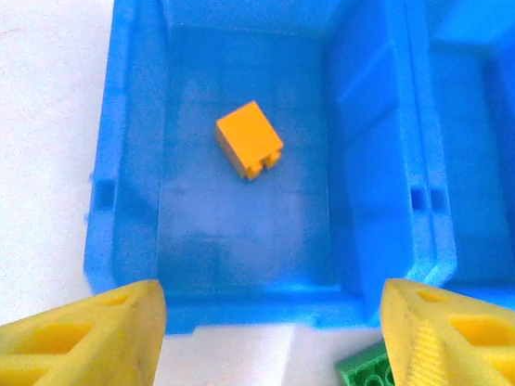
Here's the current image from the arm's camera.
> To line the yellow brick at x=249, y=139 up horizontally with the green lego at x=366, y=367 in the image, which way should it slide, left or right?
Right
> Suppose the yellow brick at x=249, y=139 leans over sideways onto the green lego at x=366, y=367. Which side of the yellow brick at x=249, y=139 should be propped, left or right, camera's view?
Right
